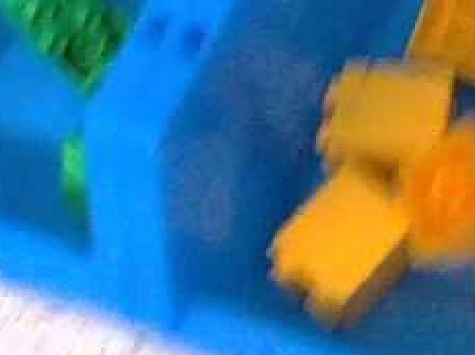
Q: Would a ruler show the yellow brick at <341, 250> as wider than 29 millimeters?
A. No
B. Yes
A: B. Yes
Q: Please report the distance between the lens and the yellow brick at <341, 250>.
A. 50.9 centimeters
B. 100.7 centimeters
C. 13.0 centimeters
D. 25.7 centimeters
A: D. 25.7 centimeters
